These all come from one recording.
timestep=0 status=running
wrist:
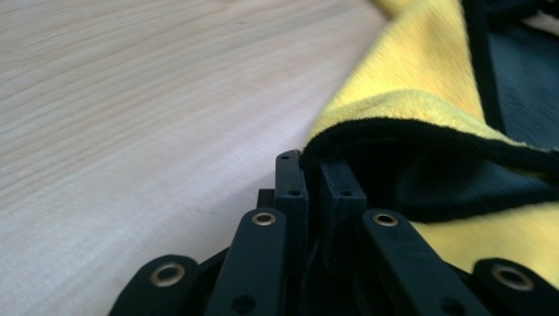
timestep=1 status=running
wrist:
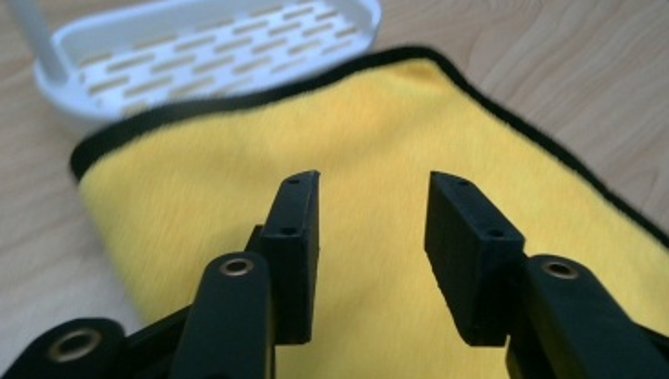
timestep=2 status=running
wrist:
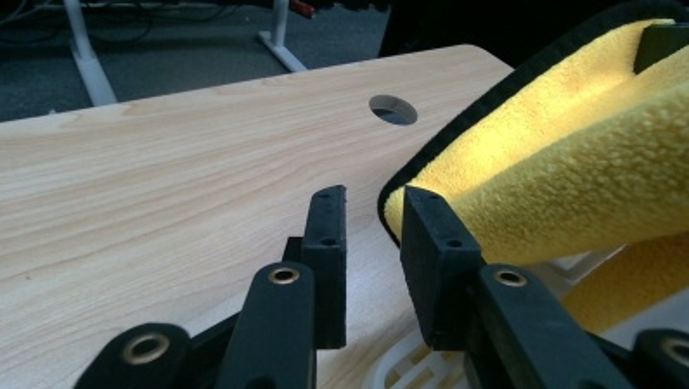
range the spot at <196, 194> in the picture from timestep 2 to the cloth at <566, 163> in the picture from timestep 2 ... 21 cm
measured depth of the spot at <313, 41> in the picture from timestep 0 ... 21 cm
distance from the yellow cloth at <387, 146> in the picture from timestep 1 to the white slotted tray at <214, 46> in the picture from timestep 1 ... 10 cm
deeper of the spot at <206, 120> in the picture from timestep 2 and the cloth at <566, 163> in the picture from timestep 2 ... the spot at <206, 120> in the picture from timestep 2
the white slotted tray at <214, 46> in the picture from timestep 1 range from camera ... 20 cm
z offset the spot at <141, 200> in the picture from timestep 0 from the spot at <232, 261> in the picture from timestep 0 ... 7 cm
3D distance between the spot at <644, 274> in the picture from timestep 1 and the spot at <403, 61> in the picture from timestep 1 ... 15 cm
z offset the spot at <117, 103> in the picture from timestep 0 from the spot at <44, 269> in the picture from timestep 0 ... 5 cm
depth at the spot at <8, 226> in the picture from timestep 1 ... 14 cm
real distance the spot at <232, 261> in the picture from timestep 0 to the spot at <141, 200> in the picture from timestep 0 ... 9 cm
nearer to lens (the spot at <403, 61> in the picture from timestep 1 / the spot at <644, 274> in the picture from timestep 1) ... the spot at <644, 274> in the picture from timestep 1
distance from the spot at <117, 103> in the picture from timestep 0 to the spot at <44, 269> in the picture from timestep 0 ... 9 cm
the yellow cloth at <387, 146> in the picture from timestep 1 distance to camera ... 18 cm
